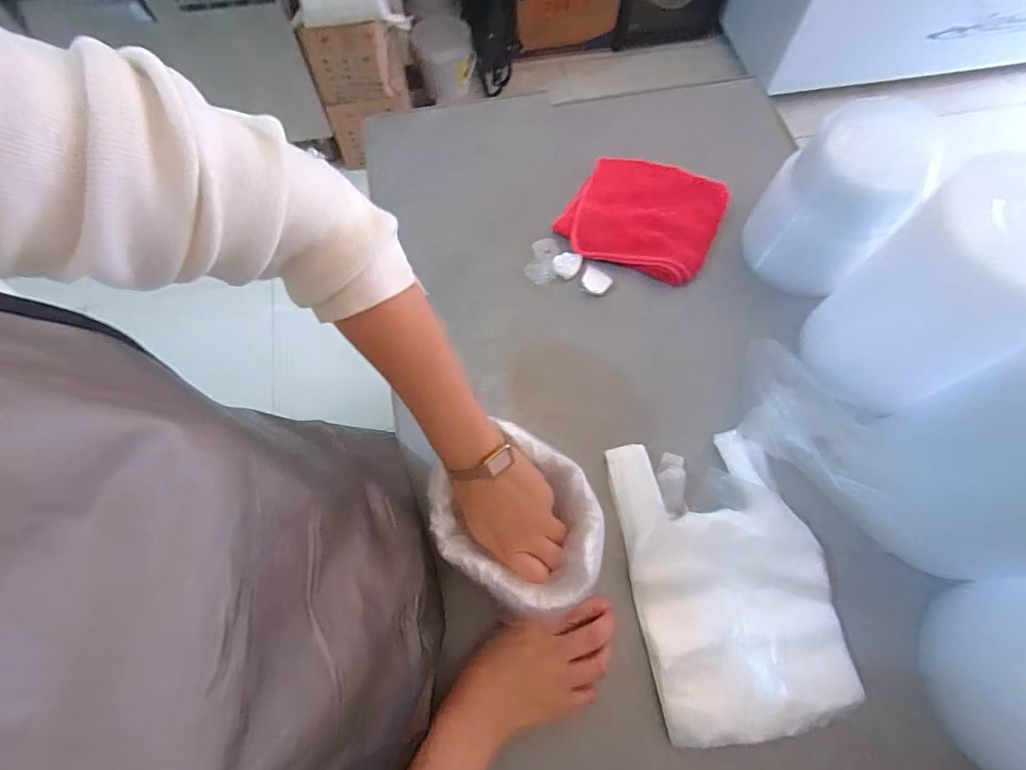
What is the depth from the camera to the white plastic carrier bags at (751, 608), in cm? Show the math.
Edge pixels: (722, 435), (797, 735)
Physical size parallel to the image plane ~ 28.8 cm
Size in pixels = sqrt((797 - 722)**2 + (735 - 435)**2) = 309 px
Focal length ~ 490 px
Depth = focal length * physical size / size in pixels = 490 * 28.8 / 309 = 45.7 cm
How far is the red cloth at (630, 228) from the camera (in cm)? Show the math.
Edge pixels: (574, 194), (713, 240)
Physical size parallel to the image plane ~ 18.8 cm
Size in pixels = sqrt((713 - 574)**2 + (240 - 194)**2) = 146 px
Depth = focal length * physical size / size in pixels = 490 * 18.8 / 146 = 63.1 cm
